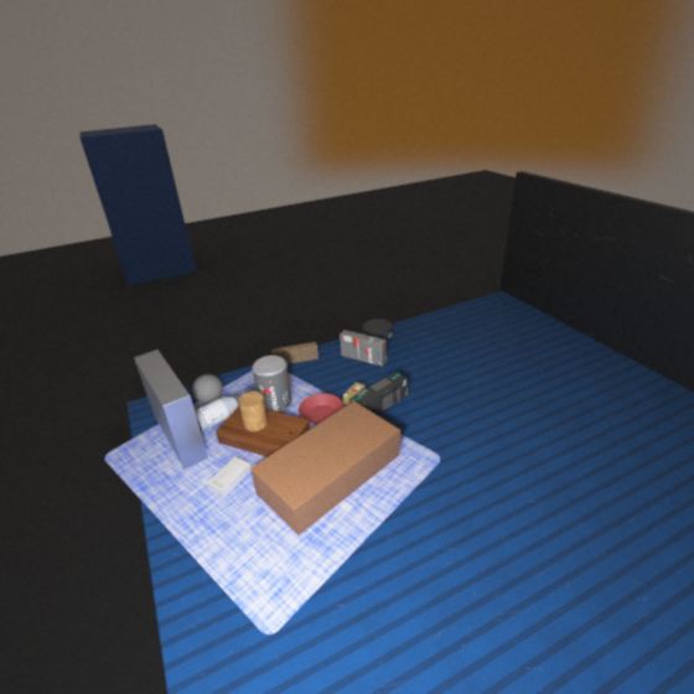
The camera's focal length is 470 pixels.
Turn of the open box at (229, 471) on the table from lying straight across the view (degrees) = 59
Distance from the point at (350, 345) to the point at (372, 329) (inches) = 4.1
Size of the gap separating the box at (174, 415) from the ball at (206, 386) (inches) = 1.6
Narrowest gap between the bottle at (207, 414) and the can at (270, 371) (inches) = 1.3
